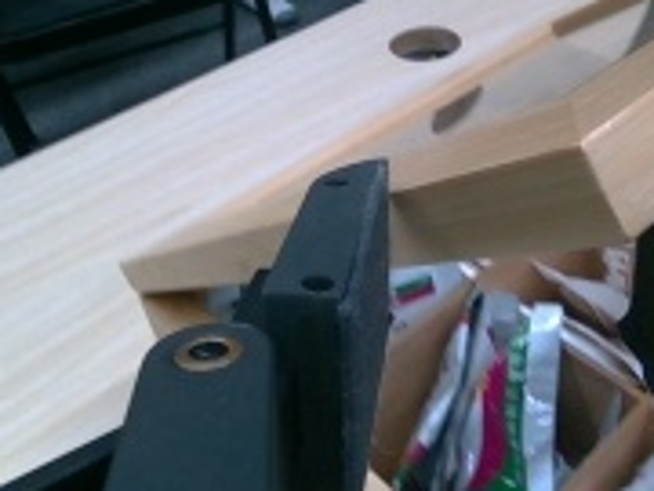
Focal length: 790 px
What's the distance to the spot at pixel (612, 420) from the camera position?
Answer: Roughly 22.7 cm from the viewpoint.
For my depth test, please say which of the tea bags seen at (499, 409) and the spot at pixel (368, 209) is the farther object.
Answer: That would be the tea bags seen at (499, 409).
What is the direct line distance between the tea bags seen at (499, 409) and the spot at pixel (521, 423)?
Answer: That's roughly 0.8 cm.
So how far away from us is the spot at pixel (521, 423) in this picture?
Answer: Depth: 22.9 cm.
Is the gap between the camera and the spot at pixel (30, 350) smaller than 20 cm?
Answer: nope
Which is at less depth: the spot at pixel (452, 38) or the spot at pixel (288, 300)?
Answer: The spot at pixel (288, 300) is closer to the camera.
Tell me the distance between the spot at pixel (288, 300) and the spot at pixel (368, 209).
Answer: That's roughly 2.0 cm.
